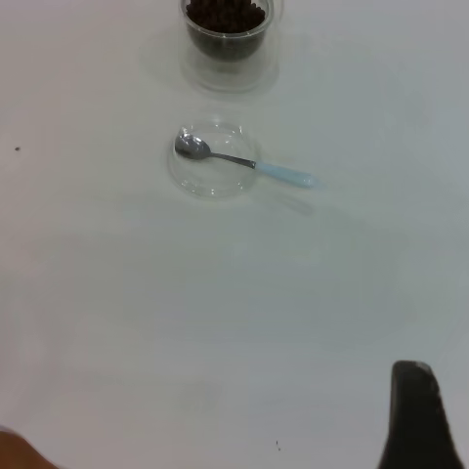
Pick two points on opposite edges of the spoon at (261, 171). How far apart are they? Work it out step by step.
Physical size ≈ 13.1 cm
Edge pixels: (176, 140), (308, 188)
Apparent size = √((308 - 176)² + (188 - 140)²) = 140 px
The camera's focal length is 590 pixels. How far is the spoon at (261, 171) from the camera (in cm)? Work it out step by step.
Distance = focal length × physical size / apparent size = 590 × 13.1 / 140 = 55.2 cm
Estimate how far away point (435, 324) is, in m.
0.50
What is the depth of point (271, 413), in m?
0.45
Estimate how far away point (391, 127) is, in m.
0.60
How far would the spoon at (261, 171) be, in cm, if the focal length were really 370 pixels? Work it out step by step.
Distance = focal length × physical size / apparent size = 370 × 13.1 / 140 = 34.6 cm
